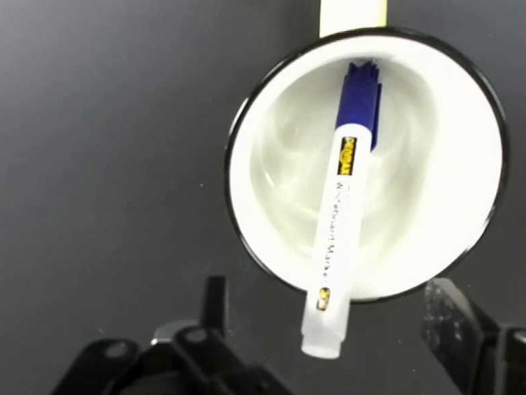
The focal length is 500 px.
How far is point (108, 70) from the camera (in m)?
0.246
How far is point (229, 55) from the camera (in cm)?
24.1
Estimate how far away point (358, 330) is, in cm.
28.9
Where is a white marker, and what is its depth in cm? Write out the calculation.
Position in the image: (340, 204)
Endpoints: (320, 206), (360, 212)
Size in the image = √((360 - 320)² + (212 - 206)²) = 40 px
Actual size ≈ 1.5 cm
Distance from the camera = focal length · actual size / size in the image = 500 · 1.5 / 40 = 18.8 cm
